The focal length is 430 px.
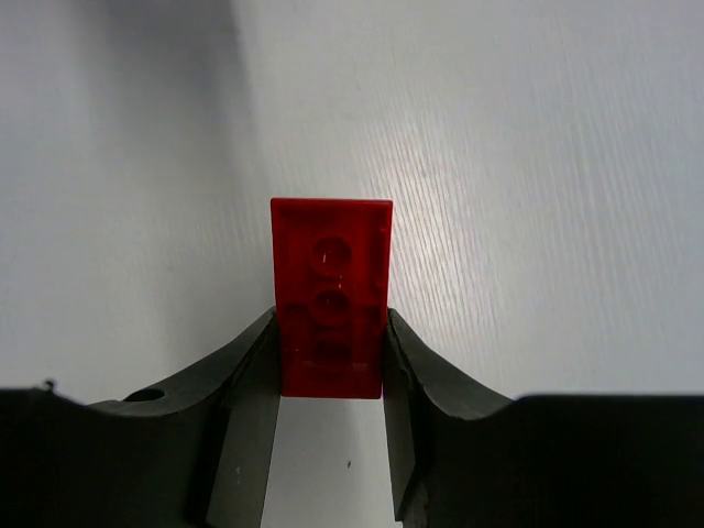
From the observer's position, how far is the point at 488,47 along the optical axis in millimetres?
252

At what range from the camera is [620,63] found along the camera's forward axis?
25.3 centimetres

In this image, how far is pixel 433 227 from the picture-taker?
0.831ft

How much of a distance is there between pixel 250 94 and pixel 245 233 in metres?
0.082

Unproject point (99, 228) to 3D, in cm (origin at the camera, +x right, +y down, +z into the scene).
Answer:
(-14.9, -2.5, 25.1)

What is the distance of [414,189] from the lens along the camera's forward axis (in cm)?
25.3

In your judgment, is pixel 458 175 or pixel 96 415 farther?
pixel 458 175

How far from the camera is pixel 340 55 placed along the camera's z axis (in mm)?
251

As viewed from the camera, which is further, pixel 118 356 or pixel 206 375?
pixel 118 356

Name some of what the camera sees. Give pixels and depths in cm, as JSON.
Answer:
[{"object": "red lego", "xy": [331, 288], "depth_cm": 12.7}]

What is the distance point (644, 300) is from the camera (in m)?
0.255

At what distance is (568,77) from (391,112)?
4.23 inches

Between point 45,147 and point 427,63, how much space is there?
230mm

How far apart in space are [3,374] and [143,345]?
85mm

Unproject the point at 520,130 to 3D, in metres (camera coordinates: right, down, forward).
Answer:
(0.099, -0.083, 0.253)

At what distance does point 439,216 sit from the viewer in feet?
0.830

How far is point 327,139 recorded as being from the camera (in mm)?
252
